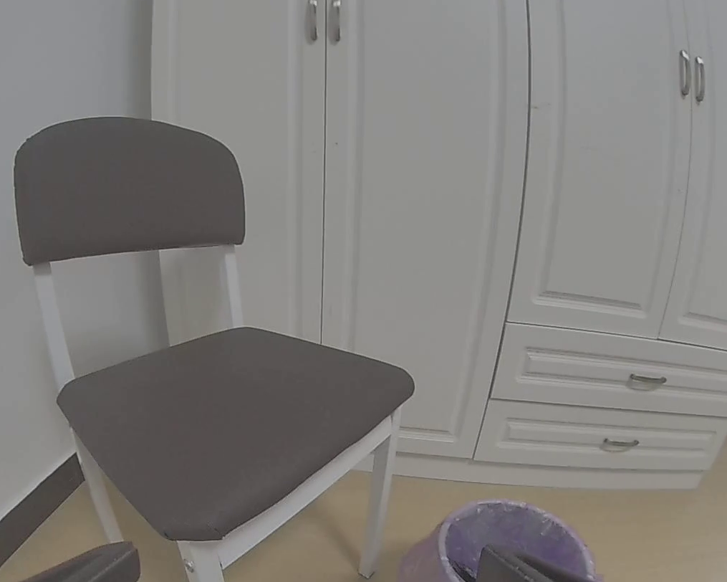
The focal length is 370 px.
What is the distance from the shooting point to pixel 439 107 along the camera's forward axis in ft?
2.355

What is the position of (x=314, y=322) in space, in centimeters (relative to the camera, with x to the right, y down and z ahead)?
(-11.0, 6.8, 82.7)

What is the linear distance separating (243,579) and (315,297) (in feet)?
1.986

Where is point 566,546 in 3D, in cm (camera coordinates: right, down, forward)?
(32.2, 36.1, 44.4)

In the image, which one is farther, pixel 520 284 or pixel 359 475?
pixel 359 475

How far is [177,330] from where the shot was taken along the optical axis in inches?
33.55

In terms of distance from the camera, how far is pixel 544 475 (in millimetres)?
876

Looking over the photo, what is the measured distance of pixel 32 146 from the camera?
1.194ft

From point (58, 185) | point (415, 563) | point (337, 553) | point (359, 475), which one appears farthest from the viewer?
point (359, 475)

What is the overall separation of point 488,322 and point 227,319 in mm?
545

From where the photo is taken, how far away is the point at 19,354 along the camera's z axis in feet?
1.872

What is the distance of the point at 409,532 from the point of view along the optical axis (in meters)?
0.716

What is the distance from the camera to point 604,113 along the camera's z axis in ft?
2.272

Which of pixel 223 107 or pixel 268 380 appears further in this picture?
pixel 223 107

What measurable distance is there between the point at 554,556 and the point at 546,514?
68 mm

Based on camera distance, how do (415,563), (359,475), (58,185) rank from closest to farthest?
1. (58,185)
2. (415,563)
3. (359,475)

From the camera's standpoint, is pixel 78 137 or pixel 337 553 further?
pixel 337 553

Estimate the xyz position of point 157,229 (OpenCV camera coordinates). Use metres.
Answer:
(-0.309, -0.105, 0.520)

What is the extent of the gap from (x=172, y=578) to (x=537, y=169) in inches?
42.64

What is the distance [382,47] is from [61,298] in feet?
2.906

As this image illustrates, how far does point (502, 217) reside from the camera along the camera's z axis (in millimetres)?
753

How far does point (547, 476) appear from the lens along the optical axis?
0.876m

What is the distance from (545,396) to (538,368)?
7.8 centimetres
